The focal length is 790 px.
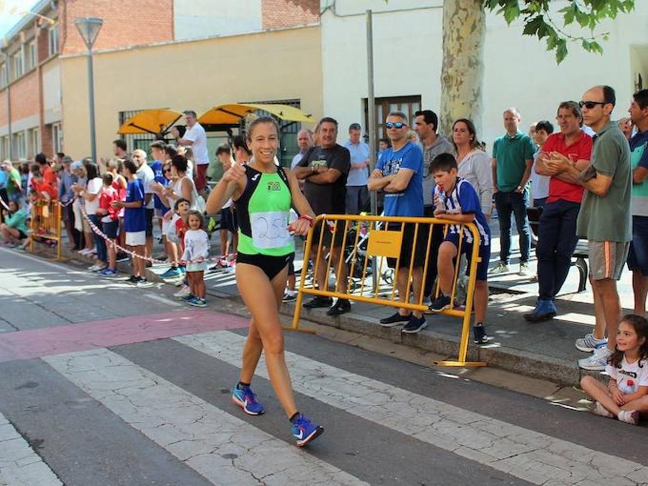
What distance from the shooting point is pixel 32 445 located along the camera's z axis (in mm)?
4888

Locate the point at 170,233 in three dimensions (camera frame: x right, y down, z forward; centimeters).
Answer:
(-220, -14, 1140)

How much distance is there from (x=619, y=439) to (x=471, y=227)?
8.25 ft

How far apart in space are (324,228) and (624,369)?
4.06 m

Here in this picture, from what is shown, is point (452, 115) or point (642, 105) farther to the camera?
point (452, 115)

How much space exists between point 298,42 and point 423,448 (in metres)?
18.2

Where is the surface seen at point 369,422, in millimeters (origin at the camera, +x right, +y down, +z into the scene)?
(304, 1194, 5218)

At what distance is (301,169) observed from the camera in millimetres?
8998

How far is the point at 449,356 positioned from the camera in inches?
276

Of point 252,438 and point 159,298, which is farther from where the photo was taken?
point 159,298

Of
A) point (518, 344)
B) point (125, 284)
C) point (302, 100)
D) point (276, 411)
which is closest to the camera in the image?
point (276, 411)

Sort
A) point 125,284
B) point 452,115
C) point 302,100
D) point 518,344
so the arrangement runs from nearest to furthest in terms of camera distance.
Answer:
point 518,344, point 452,115, point 125,284, point 302,100

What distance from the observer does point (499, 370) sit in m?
6.51

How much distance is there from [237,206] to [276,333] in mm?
895

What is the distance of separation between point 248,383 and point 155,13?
27.7m

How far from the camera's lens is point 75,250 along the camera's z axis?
50.3 feet

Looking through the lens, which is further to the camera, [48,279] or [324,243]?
[48,279]

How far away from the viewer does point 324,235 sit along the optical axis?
885 cm

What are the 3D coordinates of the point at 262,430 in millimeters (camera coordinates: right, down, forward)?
(-394, 1207, 5094)

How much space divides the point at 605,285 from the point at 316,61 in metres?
16.1

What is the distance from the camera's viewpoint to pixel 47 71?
30.4 metres

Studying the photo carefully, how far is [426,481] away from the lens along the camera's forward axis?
4.23m

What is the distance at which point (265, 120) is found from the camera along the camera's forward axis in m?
5.24
